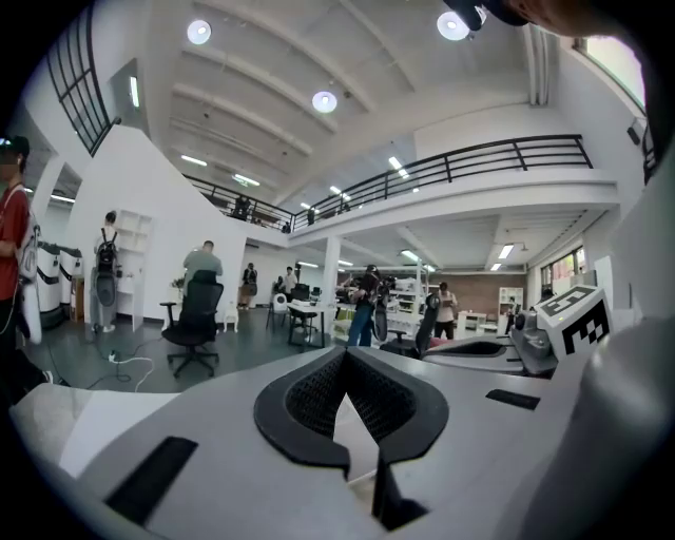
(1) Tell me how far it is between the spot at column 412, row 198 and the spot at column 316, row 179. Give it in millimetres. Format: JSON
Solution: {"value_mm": 4020}
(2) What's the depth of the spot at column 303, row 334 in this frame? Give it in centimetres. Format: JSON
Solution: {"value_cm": 305.5}
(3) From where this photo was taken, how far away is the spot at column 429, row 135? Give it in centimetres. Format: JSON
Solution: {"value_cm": 260.3}
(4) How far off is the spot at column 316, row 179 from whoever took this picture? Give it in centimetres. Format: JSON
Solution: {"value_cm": 520.9}
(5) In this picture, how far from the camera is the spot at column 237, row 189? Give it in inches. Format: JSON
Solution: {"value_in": 258.9}
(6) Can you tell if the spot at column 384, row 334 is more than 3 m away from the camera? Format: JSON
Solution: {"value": false}
